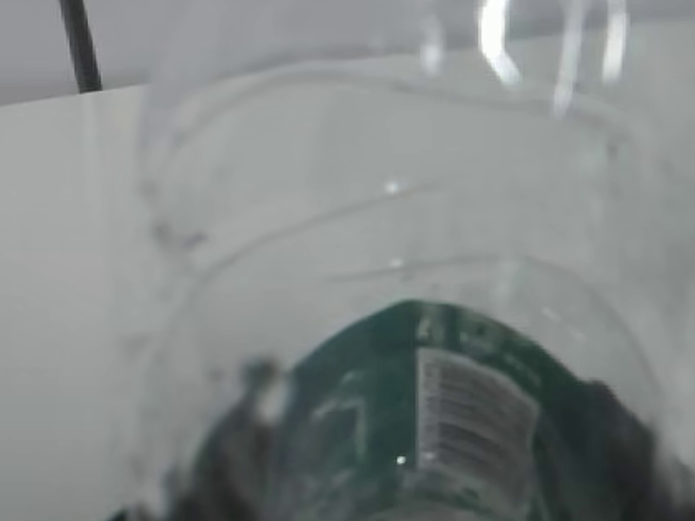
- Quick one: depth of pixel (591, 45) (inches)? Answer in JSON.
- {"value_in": 13.5}
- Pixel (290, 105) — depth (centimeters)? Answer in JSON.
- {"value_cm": 30.1}
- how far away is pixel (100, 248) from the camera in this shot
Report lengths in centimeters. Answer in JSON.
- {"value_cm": 24.2}
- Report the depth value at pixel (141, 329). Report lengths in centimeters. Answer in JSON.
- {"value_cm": 21.8}
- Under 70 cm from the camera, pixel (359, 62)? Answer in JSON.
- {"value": true}
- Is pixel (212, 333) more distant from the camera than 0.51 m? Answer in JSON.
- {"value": false}
